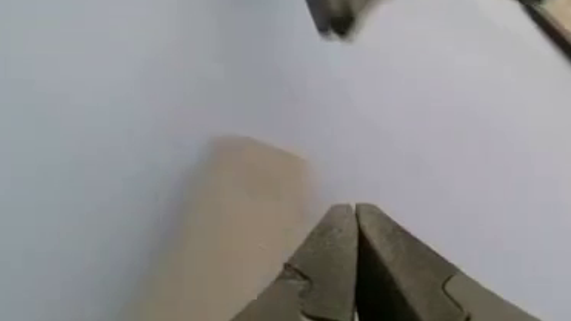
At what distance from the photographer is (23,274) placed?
0.797 ft

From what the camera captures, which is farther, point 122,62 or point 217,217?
point 122,62

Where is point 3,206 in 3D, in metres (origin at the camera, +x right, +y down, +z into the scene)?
(-0.146, 0.024, 0.265)

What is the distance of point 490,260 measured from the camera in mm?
319

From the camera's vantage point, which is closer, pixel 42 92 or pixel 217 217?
pixel 217 217

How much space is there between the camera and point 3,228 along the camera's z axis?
257 millimetres

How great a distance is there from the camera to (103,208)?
0.915 ft

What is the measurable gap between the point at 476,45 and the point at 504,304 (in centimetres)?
52.4

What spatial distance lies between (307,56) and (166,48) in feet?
0.395

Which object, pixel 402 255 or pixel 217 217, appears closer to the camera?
pixel 402 255

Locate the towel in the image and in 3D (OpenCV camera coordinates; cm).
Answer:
[231, 226], at (-2.6, 3.2, 24.9)

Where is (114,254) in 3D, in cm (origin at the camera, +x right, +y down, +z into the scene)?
(-8.7, 4.8, 26.1)

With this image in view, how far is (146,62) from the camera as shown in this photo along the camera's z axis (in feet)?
1.235

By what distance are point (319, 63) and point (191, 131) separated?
0.149 metres

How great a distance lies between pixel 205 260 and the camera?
232mm

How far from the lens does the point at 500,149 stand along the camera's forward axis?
0.408 meters

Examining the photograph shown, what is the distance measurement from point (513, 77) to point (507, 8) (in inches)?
7.25

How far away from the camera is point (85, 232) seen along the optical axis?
266 millimetres
